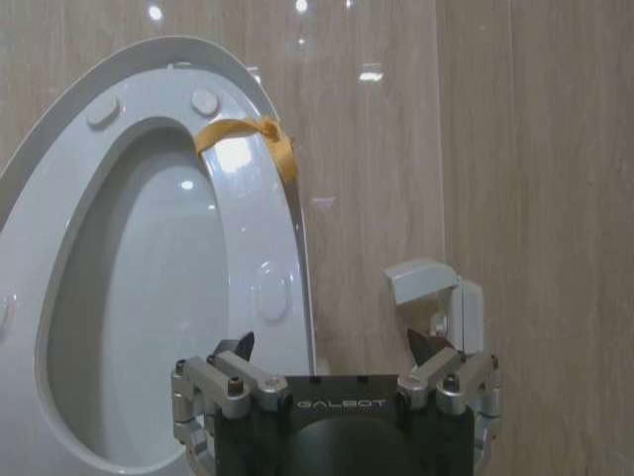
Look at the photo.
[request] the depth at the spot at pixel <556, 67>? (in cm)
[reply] approx. 37.5 cm
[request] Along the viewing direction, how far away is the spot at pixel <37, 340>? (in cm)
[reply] approx. 33.5 cm
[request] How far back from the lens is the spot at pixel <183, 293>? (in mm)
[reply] approx. 400 mm
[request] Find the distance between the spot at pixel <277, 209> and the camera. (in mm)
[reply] approx. 345 mm
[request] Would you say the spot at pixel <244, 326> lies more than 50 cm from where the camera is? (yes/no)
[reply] no
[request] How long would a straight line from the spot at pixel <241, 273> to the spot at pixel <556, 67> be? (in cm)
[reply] approx. 40.1 cm
